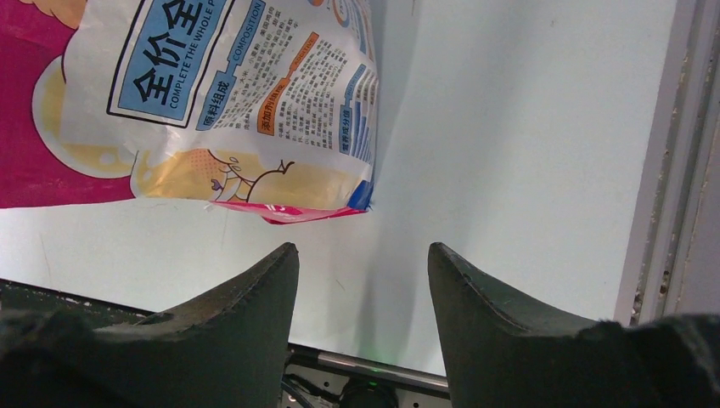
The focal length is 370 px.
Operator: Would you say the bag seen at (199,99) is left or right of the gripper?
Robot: Left.
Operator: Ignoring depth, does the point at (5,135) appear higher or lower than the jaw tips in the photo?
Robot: Higher.
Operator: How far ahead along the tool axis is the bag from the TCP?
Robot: 0.067 meters.
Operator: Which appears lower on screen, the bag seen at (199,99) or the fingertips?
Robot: The fingertips.
